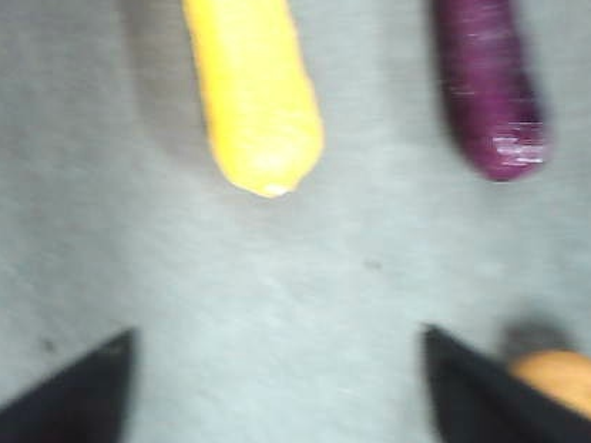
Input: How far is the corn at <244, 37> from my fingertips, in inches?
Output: Roughly 6.5 inches
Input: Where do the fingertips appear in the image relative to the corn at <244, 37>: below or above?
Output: Below
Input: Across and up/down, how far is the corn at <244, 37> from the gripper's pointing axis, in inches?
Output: 0.6 inches to the left / 1.9 inches up
